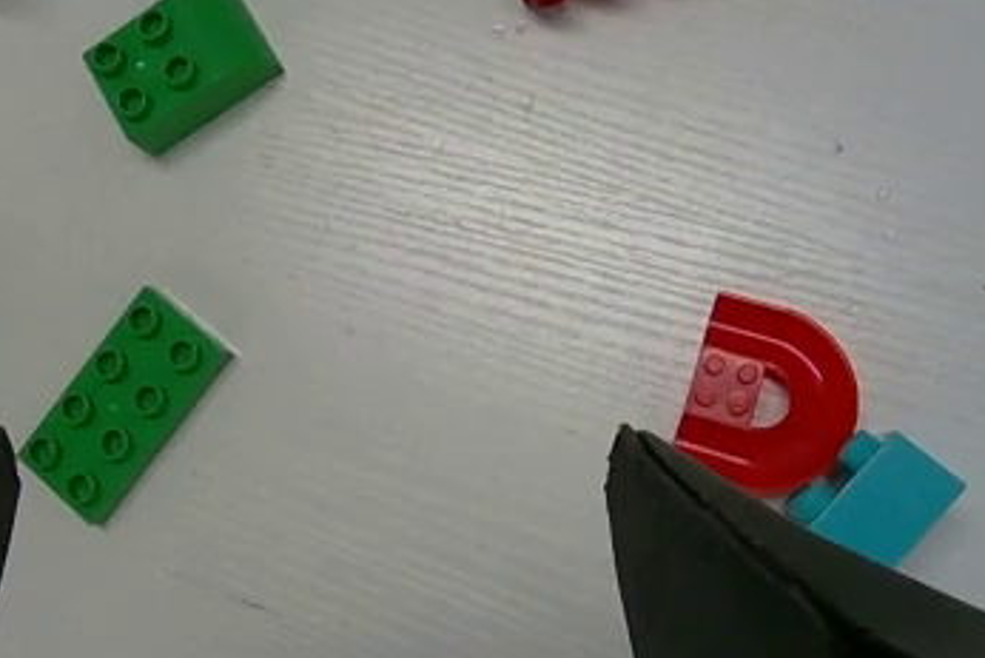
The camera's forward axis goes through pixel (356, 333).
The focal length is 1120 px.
camera frame (x forward, y left, z up): where is the red arch relative to the fingertip point, in cm?

(13.2, -11.1, 0.0)

